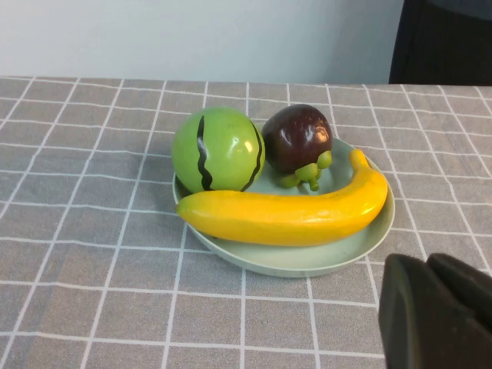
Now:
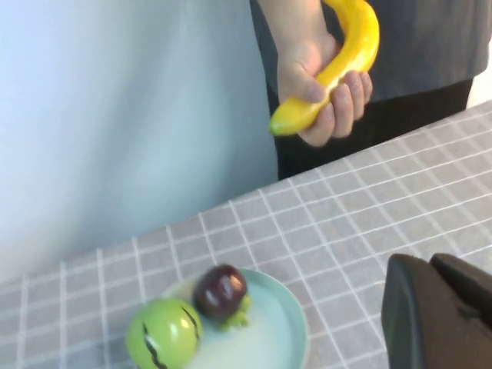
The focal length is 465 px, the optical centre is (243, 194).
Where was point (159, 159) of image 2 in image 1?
[251, 51]
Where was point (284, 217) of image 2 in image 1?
[387, 114]
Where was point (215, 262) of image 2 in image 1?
hidden
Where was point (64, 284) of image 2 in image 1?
[118, 97]
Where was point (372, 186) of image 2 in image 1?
out of view
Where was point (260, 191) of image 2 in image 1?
[364, 86]
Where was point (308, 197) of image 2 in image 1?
[421, 106]
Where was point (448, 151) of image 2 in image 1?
out of view
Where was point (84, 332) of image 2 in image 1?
[123, 142]
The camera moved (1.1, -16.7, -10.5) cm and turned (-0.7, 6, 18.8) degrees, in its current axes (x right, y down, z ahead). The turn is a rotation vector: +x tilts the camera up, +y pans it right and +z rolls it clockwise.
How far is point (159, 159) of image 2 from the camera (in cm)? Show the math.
In image 1: (251, 51)
Lens distortion: small
With the camera's turn undone = (251, 51) rotated by (0.7, -6, -18.8) degrees = (155, 57)
Disparity in y = 57 - 159 = -102 px
Pixels from centre = 57 - 194 = -137 px
Depth = (focal length * move down - pixels from centre * move ahead) / disparity = (465 * (-16.7) - (-137) * (-10.5)) / (-102) = (-7765.5 - 1438.5) / (-102) = -9204 / (-102) = 90.2 cm
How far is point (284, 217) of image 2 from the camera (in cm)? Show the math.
In image 1: (387, 114)
Lens distortion: small
With the camera's turn undone = (387, 114) rotated by (0.7, -6, -18.8) degrees = (303, 77)
Disparity in y = 77 - 217 = -140 px
Pixels from centre = 77 - 194 = -117 px
Depth = (focal length * move down - pixels from centre * move ahead) / disparity = (465 * (-16.7) - (-117) * (-10.5)) / (-140) = (-7765.5 - 1228.5) / (-140) = -8994 / (-140) = 64.2 cm
